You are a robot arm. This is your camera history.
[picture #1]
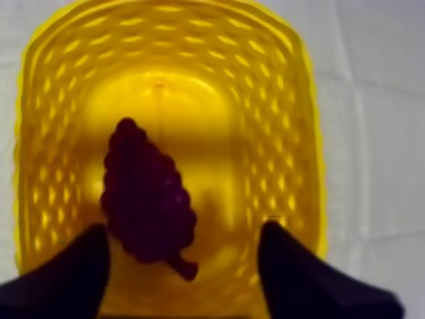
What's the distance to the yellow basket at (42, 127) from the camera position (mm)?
191

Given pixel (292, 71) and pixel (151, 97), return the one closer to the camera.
pixel (292, 71)

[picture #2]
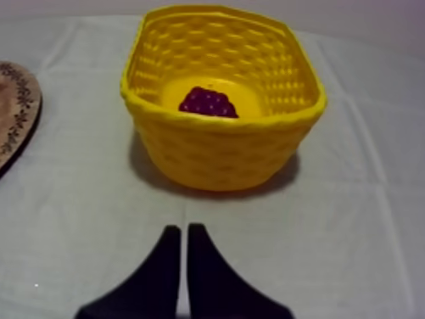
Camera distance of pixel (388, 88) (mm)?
470

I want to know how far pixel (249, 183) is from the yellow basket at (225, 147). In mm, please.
66

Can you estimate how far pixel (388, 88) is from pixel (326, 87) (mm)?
119

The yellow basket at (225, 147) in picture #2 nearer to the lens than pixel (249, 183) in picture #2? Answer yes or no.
yes

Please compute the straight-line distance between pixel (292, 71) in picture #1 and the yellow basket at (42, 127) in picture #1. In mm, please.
170

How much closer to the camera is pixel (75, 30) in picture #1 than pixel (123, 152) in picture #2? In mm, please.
162

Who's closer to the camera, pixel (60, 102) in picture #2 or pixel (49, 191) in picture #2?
pixel (49, 191) in picture #2

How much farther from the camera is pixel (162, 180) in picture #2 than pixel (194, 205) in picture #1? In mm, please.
55

